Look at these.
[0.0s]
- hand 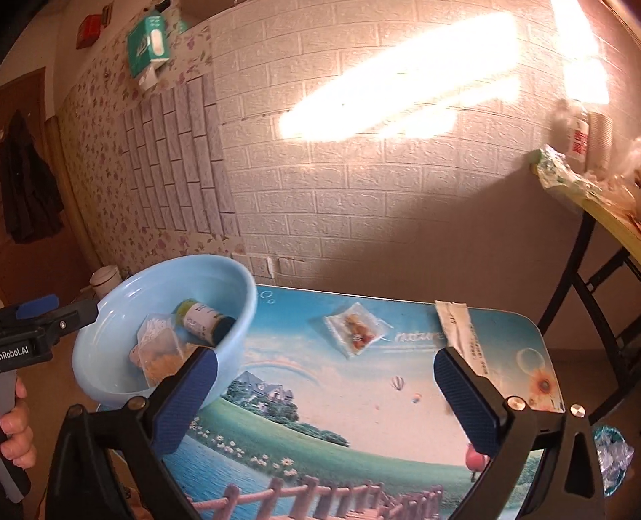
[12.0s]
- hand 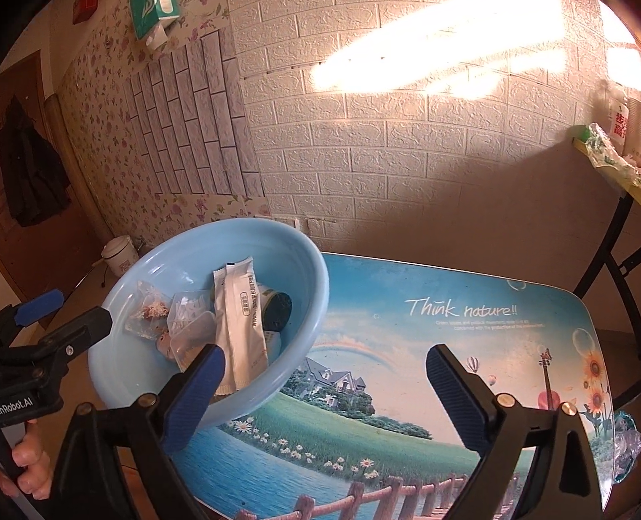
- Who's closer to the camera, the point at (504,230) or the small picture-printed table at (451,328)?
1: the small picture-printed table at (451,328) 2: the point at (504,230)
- 1
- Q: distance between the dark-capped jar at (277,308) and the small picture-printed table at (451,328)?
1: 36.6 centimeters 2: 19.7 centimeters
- 2
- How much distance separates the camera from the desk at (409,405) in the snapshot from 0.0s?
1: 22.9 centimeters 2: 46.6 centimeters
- 1
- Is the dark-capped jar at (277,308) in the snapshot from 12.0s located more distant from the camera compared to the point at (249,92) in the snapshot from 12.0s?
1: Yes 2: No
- 2
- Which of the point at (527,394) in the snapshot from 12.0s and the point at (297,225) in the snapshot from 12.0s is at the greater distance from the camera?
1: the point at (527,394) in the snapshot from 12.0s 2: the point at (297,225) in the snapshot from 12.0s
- 2
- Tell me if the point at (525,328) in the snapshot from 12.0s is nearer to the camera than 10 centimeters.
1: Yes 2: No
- 2
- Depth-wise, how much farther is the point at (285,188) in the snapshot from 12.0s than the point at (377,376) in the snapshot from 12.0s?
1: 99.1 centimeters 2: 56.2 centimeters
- 2
